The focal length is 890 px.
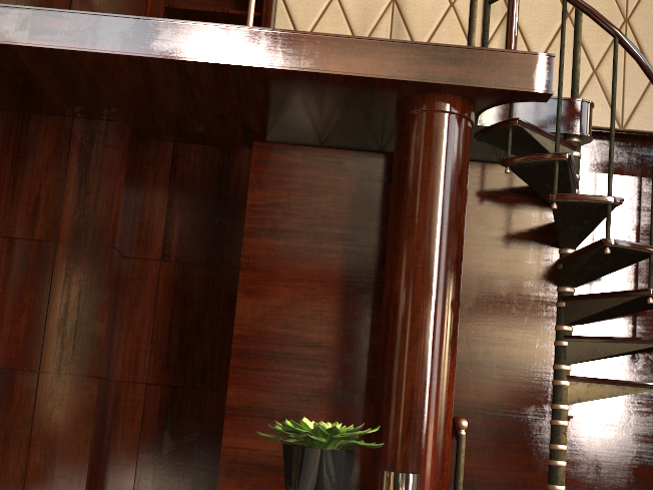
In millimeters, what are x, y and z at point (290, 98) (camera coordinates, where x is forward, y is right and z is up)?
(3780, -151, 614)

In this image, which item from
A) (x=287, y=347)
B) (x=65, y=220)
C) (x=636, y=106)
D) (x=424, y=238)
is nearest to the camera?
(x=424, y=238)

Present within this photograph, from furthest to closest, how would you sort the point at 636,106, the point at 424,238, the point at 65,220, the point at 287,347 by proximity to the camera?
the point at 636,106 > the point at 65,220 > the point at 287,347 > the point at 424,238

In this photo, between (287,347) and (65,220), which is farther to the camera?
(65,220)

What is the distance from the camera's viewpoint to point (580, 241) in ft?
12.5

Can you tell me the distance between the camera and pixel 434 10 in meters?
4.69

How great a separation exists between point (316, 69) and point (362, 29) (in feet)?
4.13

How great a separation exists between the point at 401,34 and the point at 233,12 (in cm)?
88

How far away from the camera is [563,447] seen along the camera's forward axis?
3691mm

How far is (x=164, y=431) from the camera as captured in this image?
4.20 meters

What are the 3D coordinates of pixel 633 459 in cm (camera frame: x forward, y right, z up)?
(372, 128, -90)

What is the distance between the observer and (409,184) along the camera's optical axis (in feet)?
11.7

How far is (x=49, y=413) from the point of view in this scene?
13.0 ft

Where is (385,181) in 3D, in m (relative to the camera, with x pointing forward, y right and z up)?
(3.92, 0.25, 0.27)

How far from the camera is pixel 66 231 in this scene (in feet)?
13.6

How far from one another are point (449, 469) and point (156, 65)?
6.67 feet

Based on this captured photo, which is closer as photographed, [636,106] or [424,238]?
[424,238]

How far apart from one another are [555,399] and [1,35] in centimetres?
268

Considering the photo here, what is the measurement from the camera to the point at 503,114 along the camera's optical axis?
3930 mm

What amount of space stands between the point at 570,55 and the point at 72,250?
269 centimetres

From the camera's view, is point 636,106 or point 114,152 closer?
point 114,152

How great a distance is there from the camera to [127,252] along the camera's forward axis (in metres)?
4.36

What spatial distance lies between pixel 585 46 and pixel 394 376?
89.2 inches
